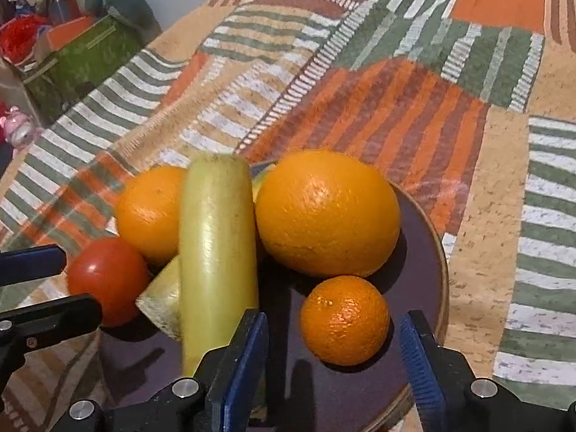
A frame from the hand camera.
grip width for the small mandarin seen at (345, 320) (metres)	0.037
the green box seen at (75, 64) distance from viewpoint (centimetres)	102.3
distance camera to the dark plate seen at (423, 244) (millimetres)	169
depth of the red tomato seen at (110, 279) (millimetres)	154
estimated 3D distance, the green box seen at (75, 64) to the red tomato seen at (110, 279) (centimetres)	142.2
